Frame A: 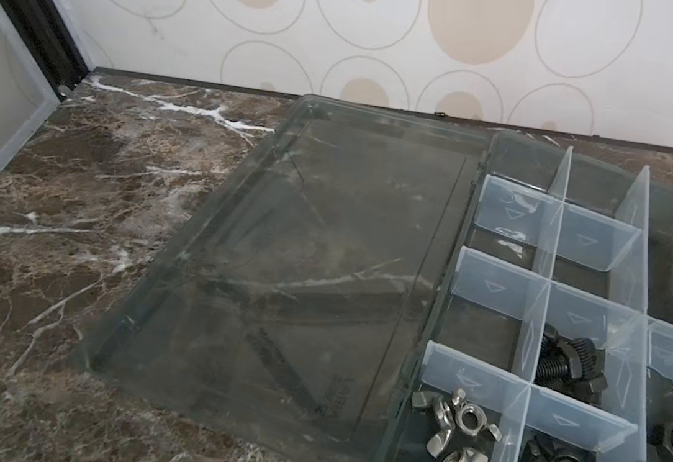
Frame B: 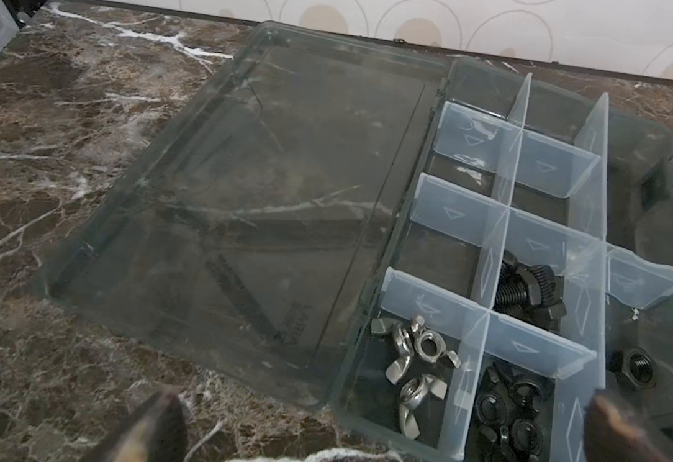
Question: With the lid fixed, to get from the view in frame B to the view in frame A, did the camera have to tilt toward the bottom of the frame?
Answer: no

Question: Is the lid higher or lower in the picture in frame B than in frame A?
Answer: higher

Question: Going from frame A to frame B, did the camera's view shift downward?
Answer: yes

